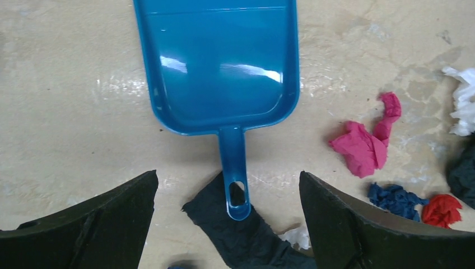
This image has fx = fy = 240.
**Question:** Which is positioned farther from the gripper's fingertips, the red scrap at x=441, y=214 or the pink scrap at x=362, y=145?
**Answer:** the red scrap

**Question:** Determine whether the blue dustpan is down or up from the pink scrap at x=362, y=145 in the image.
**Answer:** up

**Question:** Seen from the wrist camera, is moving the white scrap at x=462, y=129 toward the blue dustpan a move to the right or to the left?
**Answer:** left

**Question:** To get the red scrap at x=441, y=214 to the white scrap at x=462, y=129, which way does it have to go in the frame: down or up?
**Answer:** up

